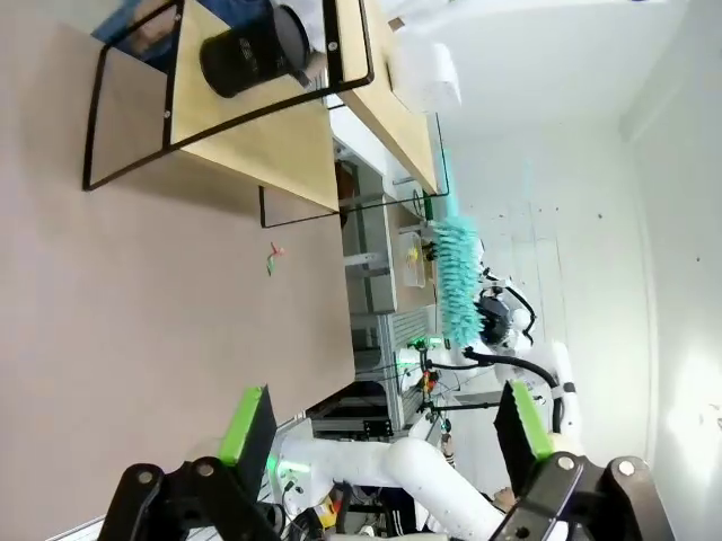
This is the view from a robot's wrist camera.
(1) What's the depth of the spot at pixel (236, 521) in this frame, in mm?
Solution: Approximately 80 millimeters.
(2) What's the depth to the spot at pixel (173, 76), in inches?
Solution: Approximately 13.8 inches.
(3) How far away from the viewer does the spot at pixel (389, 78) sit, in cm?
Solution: Approximately 44.3 centimeters.
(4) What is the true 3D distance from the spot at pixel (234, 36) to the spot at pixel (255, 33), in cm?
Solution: Approximately 2.9 centimeters.
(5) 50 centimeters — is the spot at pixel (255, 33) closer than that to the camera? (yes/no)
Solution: Yes.
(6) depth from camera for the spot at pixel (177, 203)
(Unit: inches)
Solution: Approximately 22.1 inches.
